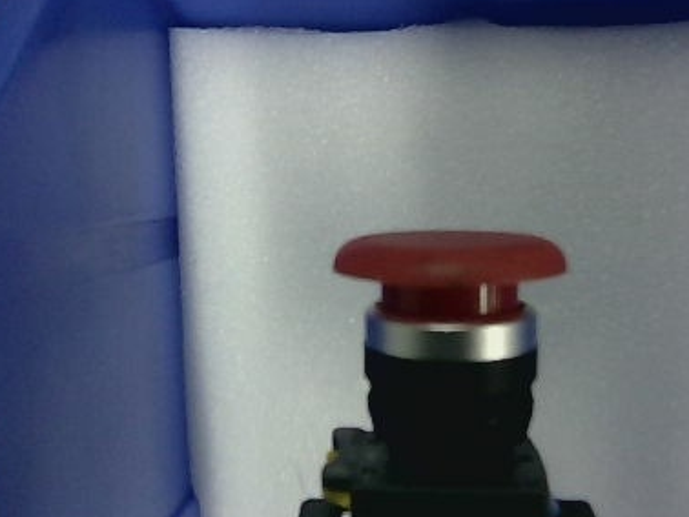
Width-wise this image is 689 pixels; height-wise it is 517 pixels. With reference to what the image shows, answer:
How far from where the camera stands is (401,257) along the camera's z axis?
138mm

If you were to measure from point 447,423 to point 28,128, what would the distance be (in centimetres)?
9.7

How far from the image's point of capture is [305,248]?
0.244 m

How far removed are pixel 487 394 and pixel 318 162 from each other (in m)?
0.120

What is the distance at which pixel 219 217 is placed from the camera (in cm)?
24.5

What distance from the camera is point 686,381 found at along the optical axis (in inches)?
9.33

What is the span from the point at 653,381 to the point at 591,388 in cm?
1.8

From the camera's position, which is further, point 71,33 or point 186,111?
point 186,111

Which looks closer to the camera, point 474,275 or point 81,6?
point 474,275

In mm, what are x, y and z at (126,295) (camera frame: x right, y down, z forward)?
(-53, 9, 212)

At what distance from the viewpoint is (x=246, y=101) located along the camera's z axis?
24.1cm

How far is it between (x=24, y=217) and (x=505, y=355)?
93 millimetres

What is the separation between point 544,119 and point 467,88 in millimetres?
23

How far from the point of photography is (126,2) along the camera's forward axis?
0.697ft

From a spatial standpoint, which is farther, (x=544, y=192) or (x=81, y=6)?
(x=544, y=192)

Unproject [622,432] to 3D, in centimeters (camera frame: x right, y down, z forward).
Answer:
(8.0, 5.0, 24.1)

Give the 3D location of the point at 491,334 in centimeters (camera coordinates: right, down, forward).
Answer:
(2.4, 1.2, 13.5)

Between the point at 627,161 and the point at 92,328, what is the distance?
147 mm

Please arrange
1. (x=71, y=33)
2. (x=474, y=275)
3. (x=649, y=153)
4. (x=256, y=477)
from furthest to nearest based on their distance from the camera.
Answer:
(x=256, y=477)
(x=649, y=153)
(x=71, y=33)
(x=474, y=275)

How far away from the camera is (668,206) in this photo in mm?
232

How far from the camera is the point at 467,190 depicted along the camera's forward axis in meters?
0.238

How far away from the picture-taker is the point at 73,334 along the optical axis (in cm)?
18.3

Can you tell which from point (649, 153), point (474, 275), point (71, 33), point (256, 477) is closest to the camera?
point (474, 275)
